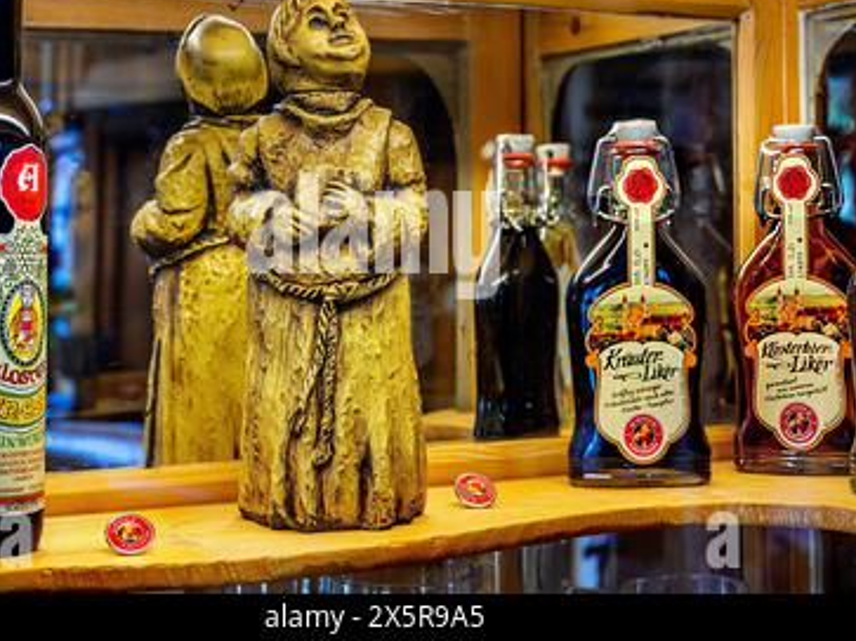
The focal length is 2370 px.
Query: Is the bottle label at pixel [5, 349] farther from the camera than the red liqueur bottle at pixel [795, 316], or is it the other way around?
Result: The red liqueur bottle.
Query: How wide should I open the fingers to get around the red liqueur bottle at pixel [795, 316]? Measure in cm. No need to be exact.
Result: 7 cm.
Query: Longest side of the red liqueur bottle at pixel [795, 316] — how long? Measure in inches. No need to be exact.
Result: 8 in.
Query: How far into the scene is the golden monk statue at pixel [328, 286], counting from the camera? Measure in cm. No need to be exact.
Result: 128 cm.
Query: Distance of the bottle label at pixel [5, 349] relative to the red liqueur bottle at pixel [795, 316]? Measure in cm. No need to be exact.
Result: 51 cm.
